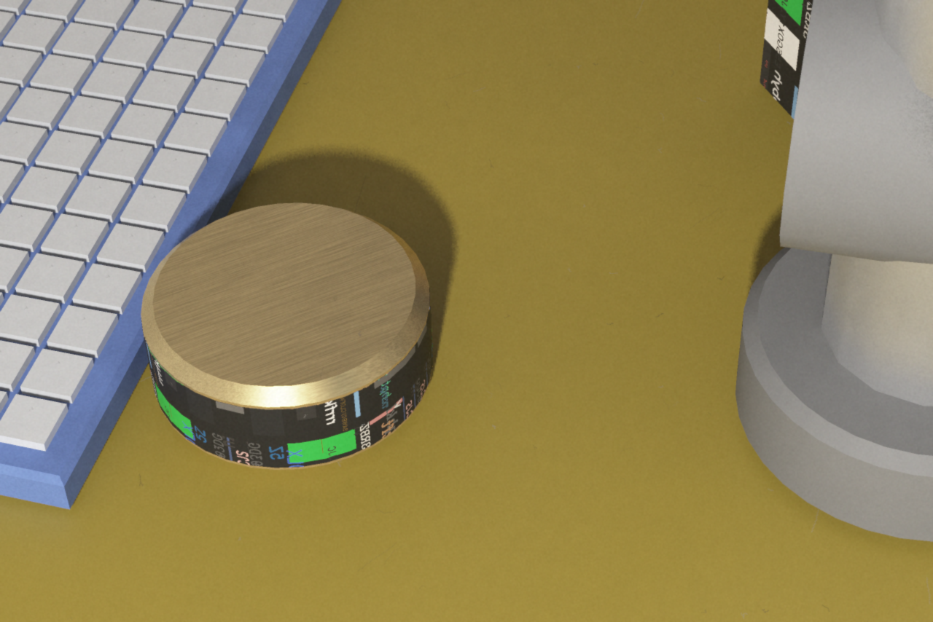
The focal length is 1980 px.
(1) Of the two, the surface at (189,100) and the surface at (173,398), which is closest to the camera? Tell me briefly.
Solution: The surface at (173,398).
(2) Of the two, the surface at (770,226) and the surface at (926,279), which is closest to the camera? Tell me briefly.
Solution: The surface at (926,279).
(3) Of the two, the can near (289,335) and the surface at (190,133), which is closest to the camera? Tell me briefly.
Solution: The can near (289,335).
